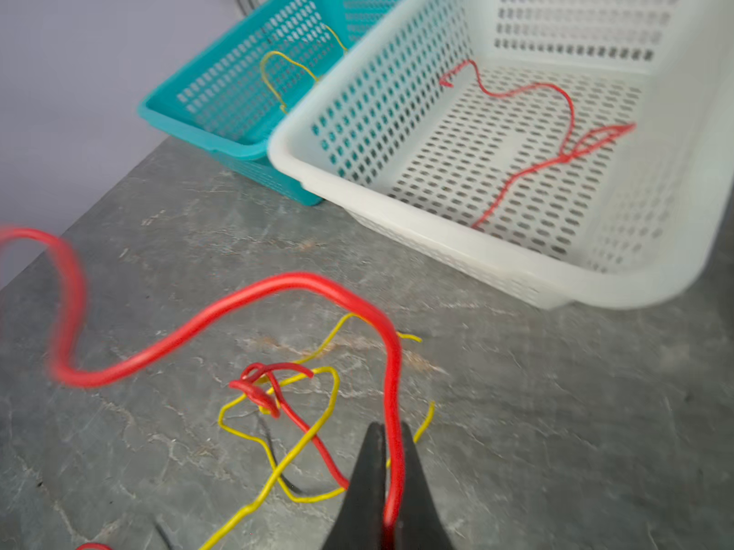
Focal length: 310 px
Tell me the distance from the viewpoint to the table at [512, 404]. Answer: 20.1 centimetres
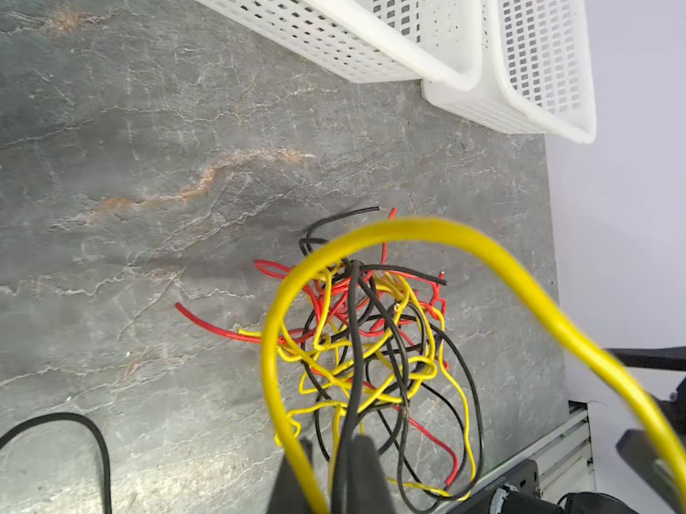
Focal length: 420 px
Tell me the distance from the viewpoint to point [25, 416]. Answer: 20.4 centimetres
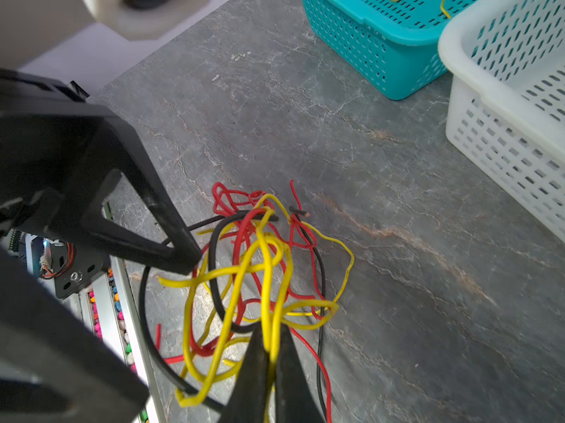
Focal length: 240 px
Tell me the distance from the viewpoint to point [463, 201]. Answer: 24.4 centimetres
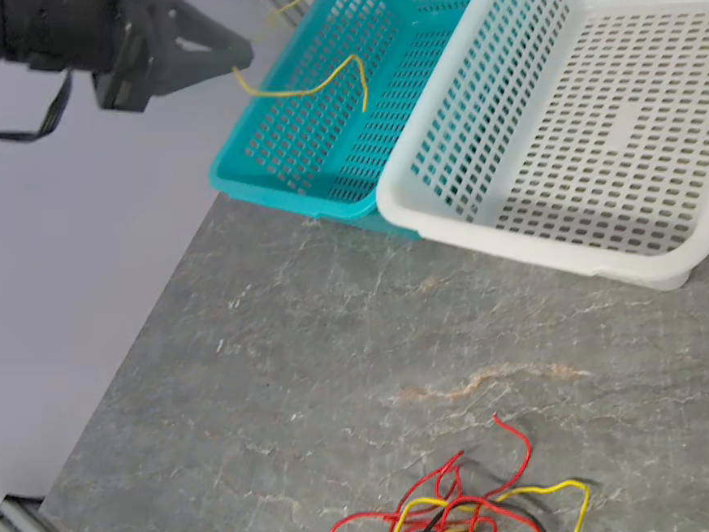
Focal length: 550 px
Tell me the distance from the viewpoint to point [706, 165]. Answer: 37.9 centimetres
